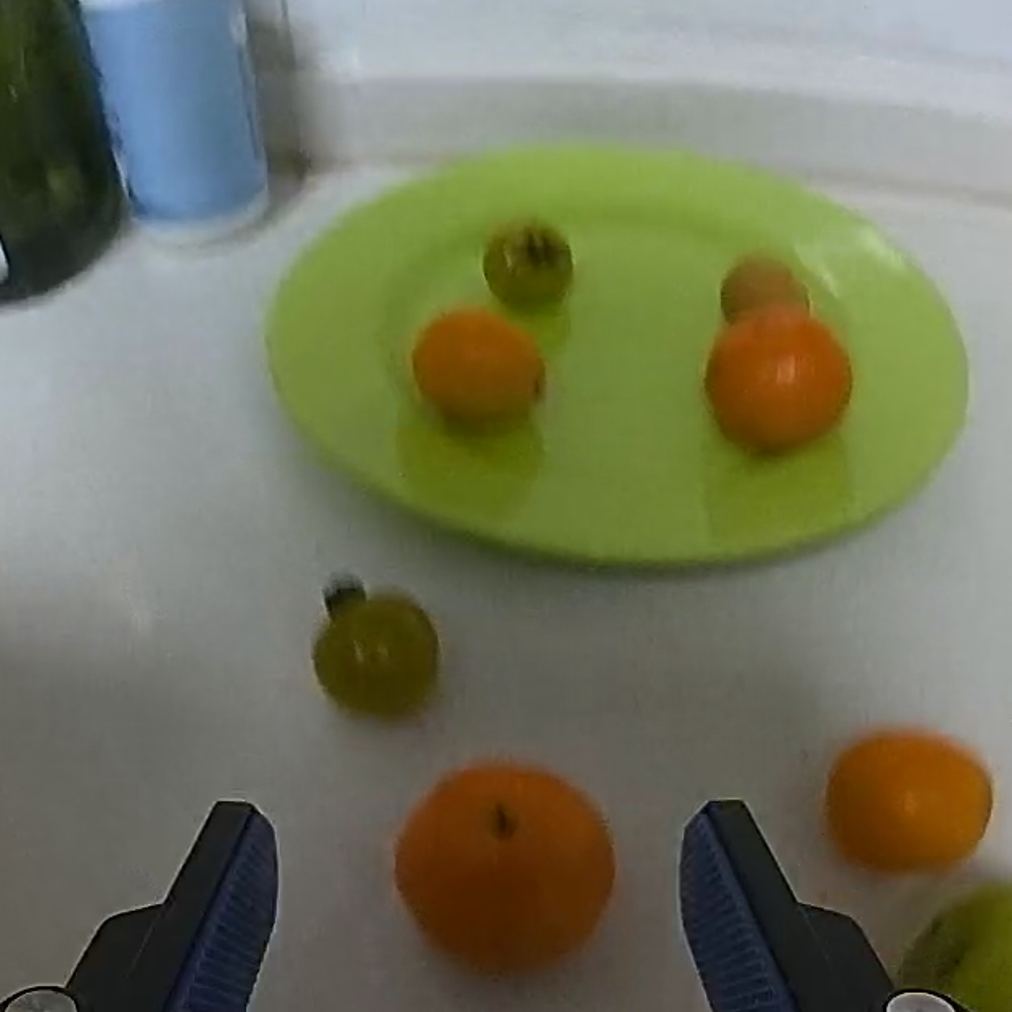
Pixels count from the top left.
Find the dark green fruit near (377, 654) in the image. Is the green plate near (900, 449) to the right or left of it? right
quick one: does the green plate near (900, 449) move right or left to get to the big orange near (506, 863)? left
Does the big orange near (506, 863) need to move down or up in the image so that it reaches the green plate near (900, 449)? up
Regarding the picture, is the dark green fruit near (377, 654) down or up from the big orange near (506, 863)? up
